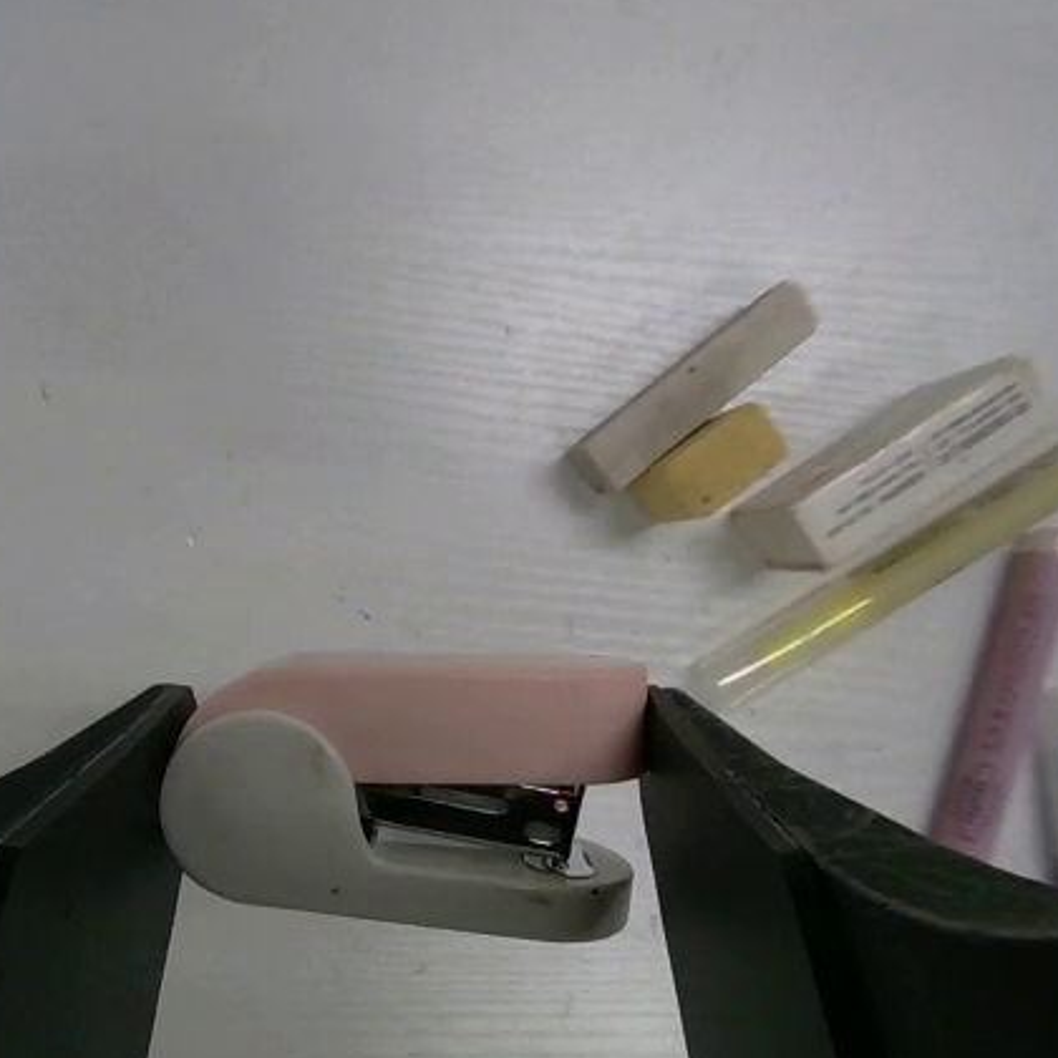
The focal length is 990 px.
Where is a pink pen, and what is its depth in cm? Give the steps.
Location: (1006, 699)
Edges: (975, 681), (1038, 699)
Size in the image = √((1038 − 975)² + (699 − 681)²) = 66 px
Physical size ≈ 1.4 cm
Depth = focal length × physical size / size in the image = 990 × 1.4 / 66 = 21.0 cm
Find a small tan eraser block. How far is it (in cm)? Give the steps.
Location: (726, 459)
Edges: (648, 514), (771, 422)
Size in the image = √((771 − 648)² + (514 − 422)²) = 154 px
Physical size ≈ 3.0 cm
Depth = focal length × physical size / size in the image = 990 × 3.0 / 154 = 19.3 cm
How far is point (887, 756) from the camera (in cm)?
21.9
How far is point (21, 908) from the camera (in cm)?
8.5
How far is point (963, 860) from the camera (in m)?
0.082
